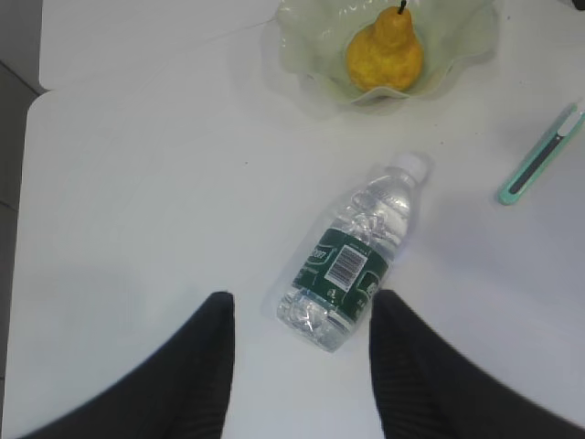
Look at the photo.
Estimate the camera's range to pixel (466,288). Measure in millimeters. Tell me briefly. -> The depth of pixel (466,288) is 376 mm.
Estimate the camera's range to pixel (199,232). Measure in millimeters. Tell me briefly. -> The depth of pixel (199,232) is 451 mm.
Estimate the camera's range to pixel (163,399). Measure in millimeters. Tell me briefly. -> The depth of pixel (163,399) is 71 mm.
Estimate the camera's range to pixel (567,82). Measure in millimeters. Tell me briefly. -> The depth of pixel (567,82) is 434 mm.
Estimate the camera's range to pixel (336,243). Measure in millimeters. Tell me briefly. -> The depth of pixel (336,243) is 354 mm.
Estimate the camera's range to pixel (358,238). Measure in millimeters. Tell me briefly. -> The depth of pixel (358,238) is 353 mm.
